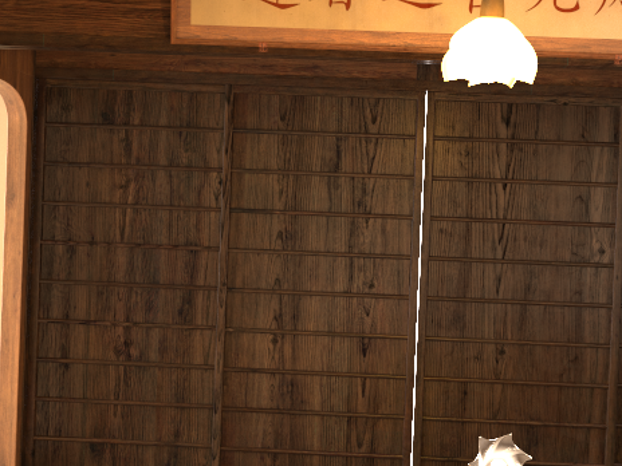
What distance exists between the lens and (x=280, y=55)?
4534 millimetres

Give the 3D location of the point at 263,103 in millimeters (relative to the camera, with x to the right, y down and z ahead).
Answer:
(-228, -622, 5720)

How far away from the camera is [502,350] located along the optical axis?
5669 millimetres

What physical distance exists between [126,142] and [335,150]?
3.36 feet

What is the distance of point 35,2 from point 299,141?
1.57 m

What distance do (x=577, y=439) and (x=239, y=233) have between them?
1898 millimetres

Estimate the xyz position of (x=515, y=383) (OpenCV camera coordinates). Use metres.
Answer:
(0.98, 0.72, 5.65)

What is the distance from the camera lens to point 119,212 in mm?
5823

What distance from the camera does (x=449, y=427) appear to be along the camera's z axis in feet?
18.7

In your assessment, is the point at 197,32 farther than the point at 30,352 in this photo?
No

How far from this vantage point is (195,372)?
5816mm

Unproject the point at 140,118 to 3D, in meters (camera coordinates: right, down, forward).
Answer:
(-0.83, -0.56, 5.81)

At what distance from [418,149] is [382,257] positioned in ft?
1.79

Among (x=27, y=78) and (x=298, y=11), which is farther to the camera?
(x=27, y=78)

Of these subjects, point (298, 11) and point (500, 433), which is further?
point (500, 433)

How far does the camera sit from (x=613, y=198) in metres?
5.62

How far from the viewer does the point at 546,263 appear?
18.5 ft

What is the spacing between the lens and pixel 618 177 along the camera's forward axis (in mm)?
5600

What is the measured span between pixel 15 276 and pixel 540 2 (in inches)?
111

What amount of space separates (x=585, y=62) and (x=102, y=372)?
2.82 m

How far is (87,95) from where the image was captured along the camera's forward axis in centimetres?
582
